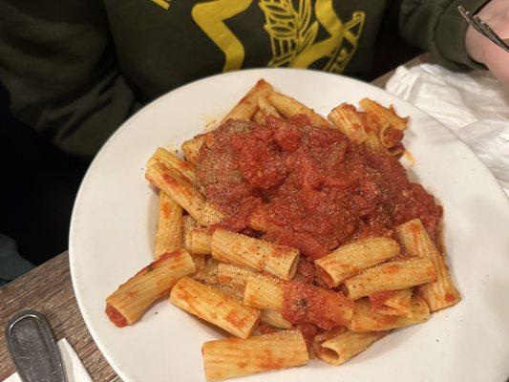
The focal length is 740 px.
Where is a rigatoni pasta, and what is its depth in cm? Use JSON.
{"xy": [429, 251], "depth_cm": 36.6}
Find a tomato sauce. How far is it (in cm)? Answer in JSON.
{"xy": [307, 184], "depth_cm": 36.6}
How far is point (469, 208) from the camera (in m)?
0.389
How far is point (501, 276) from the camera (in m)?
0.360
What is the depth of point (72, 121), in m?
0.459
